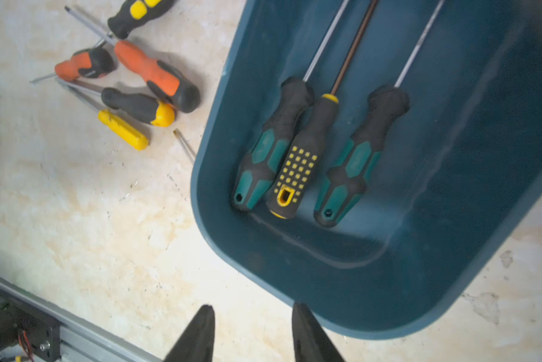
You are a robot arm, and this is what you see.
Could you estimate how far the box at (438, 188) is from the camera? (Unit: mm) A rough figure will do. 139 mm.
Which way is the box at (438, 188) from the gripper, left or right? Right.
Up or down relative to the camera picture to get the arm pointing at the box at (438, 188)? Up.
